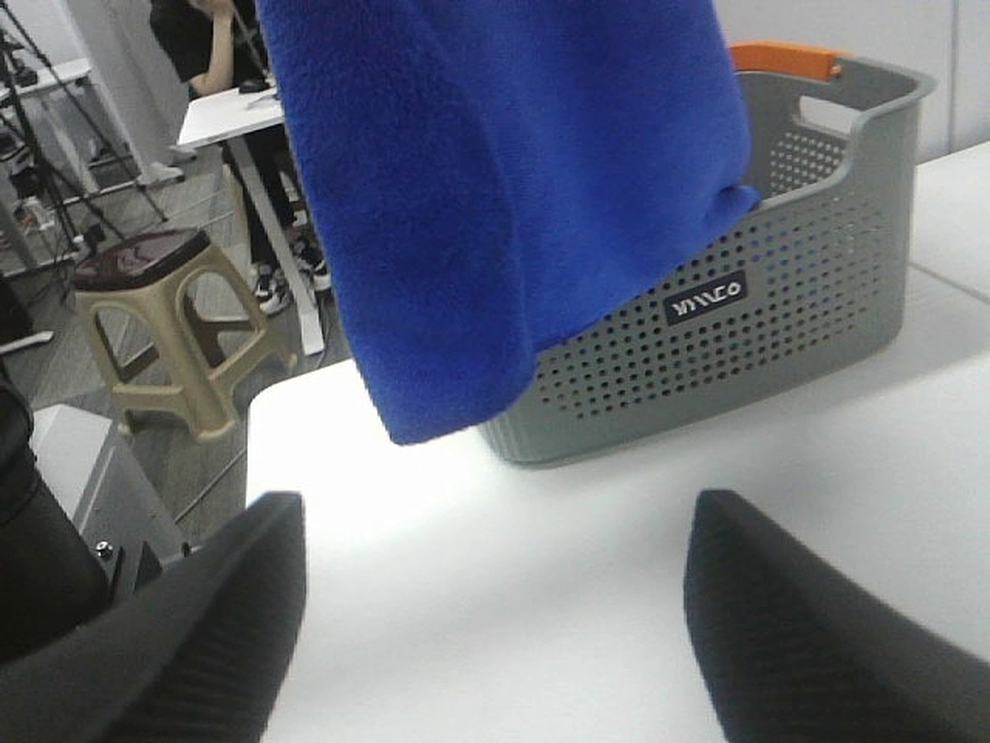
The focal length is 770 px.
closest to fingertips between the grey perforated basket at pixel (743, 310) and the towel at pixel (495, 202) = the towel
